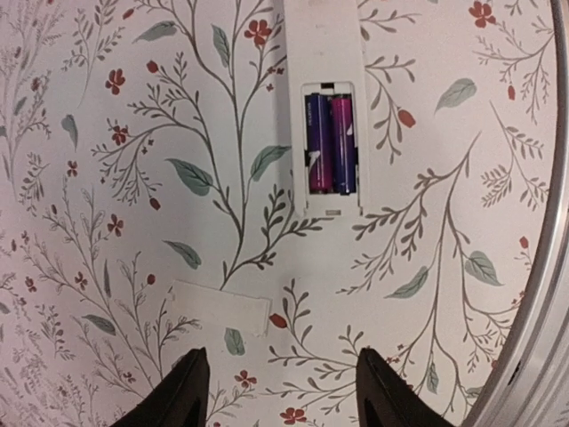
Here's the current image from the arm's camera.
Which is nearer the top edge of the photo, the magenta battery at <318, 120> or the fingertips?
The magenta battery at <318, 120>
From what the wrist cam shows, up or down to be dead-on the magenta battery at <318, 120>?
Up
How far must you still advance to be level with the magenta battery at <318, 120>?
About 0.073 meters
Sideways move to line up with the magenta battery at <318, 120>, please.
0.016 meters to the right
